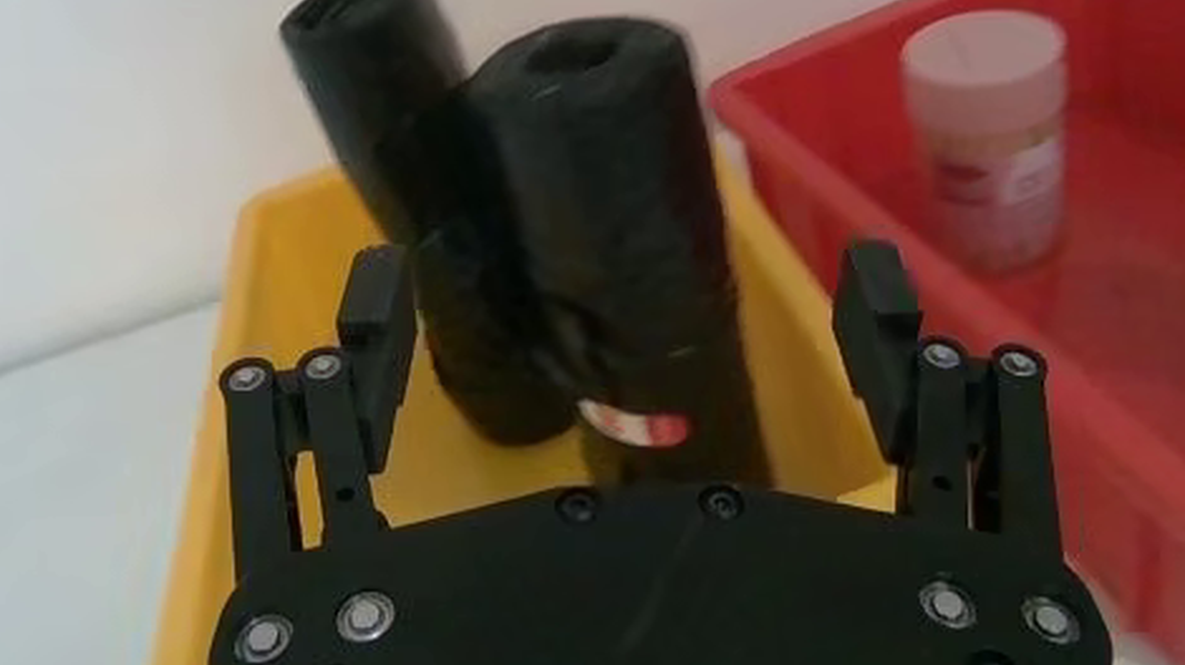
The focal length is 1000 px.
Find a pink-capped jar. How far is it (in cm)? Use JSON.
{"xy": [984, 74], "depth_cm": 32.8}
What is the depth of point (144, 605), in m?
0.335
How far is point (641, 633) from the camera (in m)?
0.103
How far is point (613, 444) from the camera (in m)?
0.251
